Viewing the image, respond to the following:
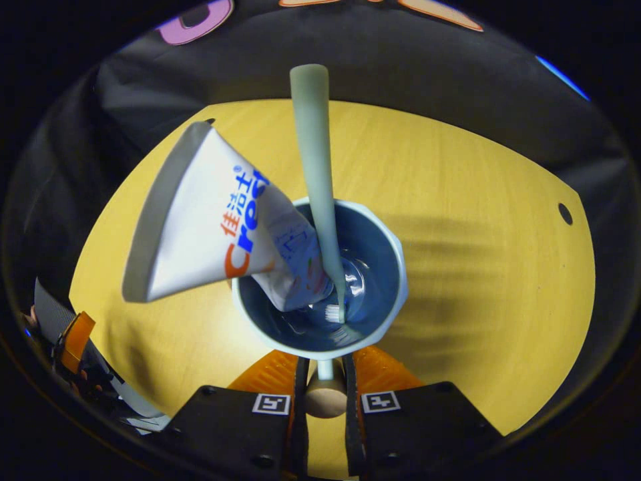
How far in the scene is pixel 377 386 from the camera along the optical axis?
6.8 centimetres

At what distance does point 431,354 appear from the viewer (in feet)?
0.52

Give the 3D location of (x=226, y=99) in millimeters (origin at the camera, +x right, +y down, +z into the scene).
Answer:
(-267, -451, 434)

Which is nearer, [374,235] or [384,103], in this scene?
[374,235]

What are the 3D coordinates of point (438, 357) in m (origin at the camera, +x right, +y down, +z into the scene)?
(0.114, 0.129, 0.155)

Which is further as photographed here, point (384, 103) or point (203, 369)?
point (384, 103)

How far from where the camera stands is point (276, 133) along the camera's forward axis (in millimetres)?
326

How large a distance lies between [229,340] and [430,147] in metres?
0.41

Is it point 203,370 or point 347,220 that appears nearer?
point 347,220

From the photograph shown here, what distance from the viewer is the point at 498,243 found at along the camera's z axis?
0.20 metres

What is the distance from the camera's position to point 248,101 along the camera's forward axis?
42.5cm

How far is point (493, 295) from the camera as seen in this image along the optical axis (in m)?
0.17

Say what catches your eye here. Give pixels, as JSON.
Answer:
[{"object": "toothbrush", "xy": [314, 166]}, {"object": "cup", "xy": [385, 308]}, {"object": "toothpaste", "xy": [210, 228]}]

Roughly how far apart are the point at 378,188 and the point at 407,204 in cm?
4.2

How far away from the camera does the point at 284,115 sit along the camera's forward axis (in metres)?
0.36

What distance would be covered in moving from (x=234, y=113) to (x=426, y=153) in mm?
431

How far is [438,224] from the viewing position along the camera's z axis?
221 millimetres

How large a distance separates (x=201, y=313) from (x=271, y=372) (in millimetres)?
157
